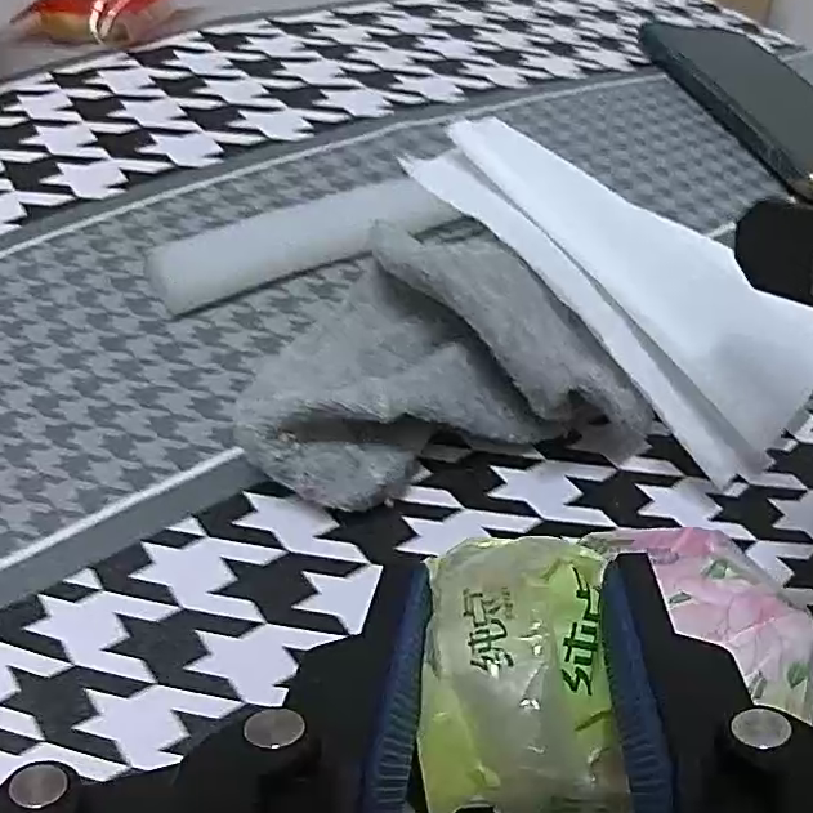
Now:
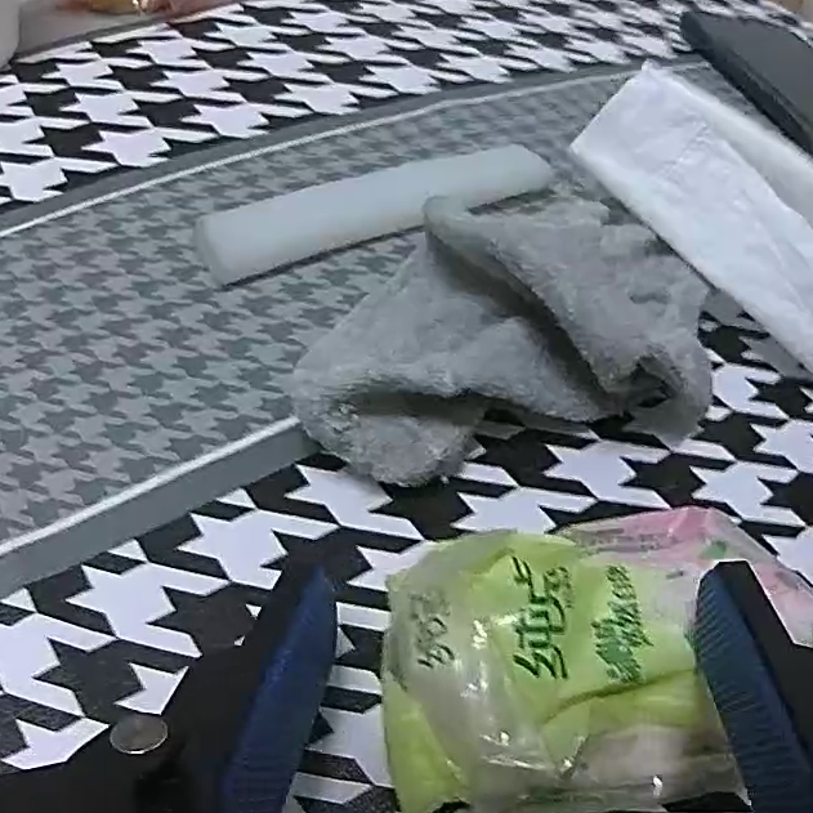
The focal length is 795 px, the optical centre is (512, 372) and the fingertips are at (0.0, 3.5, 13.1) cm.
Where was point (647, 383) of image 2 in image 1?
[585, 405]
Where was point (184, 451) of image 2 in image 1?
[137, 481]
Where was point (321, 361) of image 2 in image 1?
[265, 390]
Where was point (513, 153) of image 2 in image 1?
[458, 177]
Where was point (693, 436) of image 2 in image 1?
[640, 453]
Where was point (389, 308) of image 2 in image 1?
[335, 335]
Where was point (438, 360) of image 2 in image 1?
[377, 386]
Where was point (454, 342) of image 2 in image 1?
[396, 366]
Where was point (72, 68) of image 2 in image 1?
[33, 100]
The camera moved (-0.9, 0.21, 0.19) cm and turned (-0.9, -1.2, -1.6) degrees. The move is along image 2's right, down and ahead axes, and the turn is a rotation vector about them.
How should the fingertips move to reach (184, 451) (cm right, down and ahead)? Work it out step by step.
Same point in image 1: (137, 481)
Lens distortion: too large to triangulate
Depth by eye ≈ 15.5 cm
Right of the camera ≈ -6.8 cm
Down from the camera ≈ 1.6 cm
From the fingertips = (right, down, depth) - fingertips = (-6.8, 1.6, 15.5) - (0.0, 3.5, 13.1) = (-6.8, -1.9, 2.4) cm
If I closed now, would that point be between the fingertips? no
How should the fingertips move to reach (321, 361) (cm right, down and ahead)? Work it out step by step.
Same point in image 1: (265, 390)
Lens distortion: too large to triangulate
Depth by eye ≈ 16.7 cm
Right of the camera = (x - centre x) · depth / focal length = (321 - 512) · 16.7 / 795 = -4.0 cm
Down from the camera = (y - centre y) · depth / focal length = (361 - 372) · 16.7 / 795 = -0.2 cm
From the fingertips = (right, down, depth) - fingertips = (-4.0, -0.2, 16.7) - (0.0, 3.5, 13.1) = (-4.0, -3.7, 3.6) cm
If I closed now, would that point be between the fingertips? no
